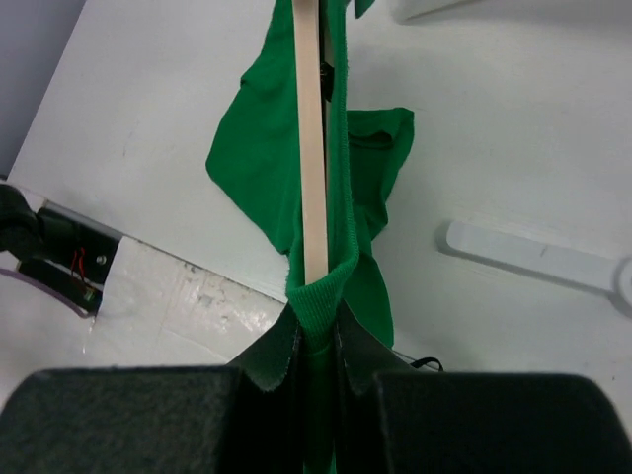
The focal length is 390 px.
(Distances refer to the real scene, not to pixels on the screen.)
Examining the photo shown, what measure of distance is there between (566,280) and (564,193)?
0.09 metres

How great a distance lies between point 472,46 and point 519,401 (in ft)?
1.68

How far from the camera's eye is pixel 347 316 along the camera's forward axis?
116mm

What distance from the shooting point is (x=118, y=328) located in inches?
21.38

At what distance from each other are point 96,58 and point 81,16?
4.83 inches

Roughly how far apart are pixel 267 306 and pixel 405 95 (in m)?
0.31

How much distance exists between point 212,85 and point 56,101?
35.0 cm

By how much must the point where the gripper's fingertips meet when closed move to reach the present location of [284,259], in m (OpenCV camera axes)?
(-0.047, 0.002, 0.331)

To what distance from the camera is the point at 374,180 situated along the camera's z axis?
454mm

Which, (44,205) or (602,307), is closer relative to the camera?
(602,307)

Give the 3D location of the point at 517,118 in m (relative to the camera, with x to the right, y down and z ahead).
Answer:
(0.211, -0.136, 0.419)

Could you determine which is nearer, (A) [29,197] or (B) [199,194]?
(B) [199,194]

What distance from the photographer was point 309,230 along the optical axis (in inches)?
4.38

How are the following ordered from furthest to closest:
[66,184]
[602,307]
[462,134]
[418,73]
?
1. [66,184]
2. [418,73]
3. [462,134]
4. [602,307]

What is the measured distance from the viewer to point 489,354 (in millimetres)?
383

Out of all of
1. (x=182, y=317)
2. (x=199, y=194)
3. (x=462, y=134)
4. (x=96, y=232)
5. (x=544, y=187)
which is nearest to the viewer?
(x=544, y=187)

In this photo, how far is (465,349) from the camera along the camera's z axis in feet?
1.28

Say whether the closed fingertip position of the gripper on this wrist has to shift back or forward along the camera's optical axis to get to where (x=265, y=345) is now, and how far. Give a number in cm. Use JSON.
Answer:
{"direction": "back", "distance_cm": 5.6}

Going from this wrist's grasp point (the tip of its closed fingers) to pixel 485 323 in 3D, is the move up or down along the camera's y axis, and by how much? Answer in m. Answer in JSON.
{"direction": "down", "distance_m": 0.063}

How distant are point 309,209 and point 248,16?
1.939 feet

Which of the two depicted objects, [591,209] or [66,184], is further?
[66,184]

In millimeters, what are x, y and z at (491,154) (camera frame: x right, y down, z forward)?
(183, -97, 422)

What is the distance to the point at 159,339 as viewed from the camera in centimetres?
51.5

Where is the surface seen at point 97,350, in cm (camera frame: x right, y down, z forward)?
(-32.4, 15.3, 55.0)

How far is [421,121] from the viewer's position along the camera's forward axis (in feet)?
1.50

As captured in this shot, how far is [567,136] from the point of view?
0.40 meters

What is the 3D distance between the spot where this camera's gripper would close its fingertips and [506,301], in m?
0.30
